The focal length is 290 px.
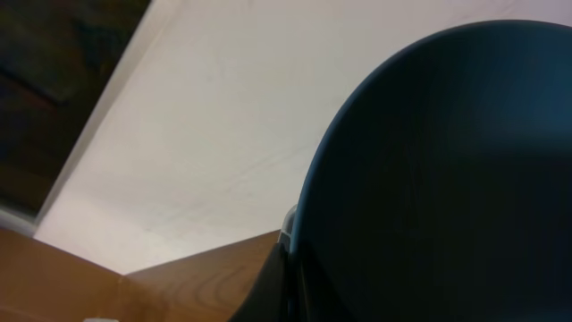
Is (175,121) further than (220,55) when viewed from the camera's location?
Yes

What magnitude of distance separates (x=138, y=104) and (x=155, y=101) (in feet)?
0.099

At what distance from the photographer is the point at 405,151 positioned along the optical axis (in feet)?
0.436

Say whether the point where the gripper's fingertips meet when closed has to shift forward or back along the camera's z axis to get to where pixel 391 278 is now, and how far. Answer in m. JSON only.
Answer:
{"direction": "forward", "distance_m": 0.032}

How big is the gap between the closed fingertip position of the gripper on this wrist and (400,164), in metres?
0.074

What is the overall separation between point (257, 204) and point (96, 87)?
137.9 cm

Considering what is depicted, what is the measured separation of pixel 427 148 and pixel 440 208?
0.029 meters

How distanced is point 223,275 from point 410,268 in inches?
22.05

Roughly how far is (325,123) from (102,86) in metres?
1.544

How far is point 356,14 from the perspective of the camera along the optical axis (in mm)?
243

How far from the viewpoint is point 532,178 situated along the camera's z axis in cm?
14.6

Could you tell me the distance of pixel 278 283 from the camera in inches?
2.59

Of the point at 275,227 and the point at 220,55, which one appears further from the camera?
the point at 275,227

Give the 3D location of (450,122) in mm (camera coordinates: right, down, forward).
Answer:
(81, -18, 139)

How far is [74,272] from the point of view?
3.648 feet

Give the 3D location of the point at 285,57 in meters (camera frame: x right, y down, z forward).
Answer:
(0.002, -0.101, 0.287)

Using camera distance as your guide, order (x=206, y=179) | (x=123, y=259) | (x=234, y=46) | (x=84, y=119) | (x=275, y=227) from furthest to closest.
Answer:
(x=84, y=119) > (x=123, y=259) > (x=275, y=227) > (x=206, y=179) > (x=234, y=46)

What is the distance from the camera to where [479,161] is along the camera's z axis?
0.143 meters

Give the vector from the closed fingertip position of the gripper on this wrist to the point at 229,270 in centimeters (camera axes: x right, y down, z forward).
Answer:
(-11.5, 20.1, 52.3)

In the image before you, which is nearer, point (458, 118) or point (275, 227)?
point (458, 118)

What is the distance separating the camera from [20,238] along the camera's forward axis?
1.044m

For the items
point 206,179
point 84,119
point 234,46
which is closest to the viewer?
point 234,46

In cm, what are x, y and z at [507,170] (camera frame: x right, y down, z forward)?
(11.3, 0.5, 14.5)

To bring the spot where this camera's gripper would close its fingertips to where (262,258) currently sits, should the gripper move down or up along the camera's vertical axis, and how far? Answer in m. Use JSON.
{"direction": "down", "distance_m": 0.153}

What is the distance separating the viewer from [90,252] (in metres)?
1.057

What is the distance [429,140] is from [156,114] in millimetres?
356

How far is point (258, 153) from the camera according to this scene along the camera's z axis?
40.6 cm
